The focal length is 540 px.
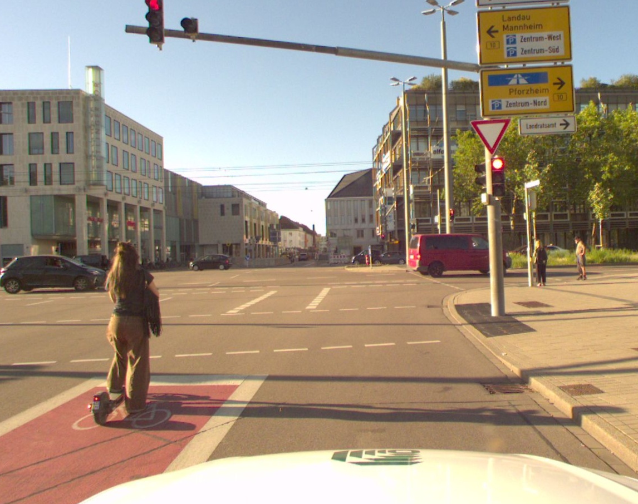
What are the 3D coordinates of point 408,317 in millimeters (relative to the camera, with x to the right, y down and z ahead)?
(1944, 1378, 11236)

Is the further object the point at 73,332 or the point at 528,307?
the point at 528,307

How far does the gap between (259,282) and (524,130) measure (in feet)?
53.5

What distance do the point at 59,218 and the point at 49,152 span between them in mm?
7500

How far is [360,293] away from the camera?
57.9 feet

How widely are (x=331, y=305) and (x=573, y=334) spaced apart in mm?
7021

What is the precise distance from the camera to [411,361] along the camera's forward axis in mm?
7035

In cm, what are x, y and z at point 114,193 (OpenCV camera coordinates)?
(-2592, -744, 7275)

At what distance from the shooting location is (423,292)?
663 inches

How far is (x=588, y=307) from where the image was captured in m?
11.2

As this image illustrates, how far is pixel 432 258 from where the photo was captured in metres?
23.9

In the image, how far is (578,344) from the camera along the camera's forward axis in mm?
7382

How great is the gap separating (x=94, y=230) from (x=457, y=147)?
48.3 metres

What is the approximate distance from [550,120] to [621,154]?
5142 cm

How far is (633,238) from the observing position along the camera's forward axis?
71.6 m

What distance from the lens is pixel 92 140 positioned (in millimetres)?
64981

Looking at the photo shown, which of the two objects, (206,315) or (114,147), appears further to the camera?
(114,147)

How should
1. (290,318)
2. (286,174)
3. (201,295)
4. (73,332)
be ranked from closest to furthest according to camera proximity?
(73,332) < (290,318) < (201,295) < (286,174)

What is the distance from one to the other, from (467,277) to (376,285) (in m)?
4.86

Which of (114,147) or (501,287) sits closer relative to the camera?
(501,287)

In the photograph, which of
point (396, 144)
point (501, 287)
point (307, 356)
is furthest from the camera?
point (396, 144)

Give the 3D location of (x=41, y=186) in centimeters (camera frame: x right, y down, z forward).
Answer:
(-3097, -731, 6454)

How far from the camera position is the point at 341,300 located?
1543 centimetres
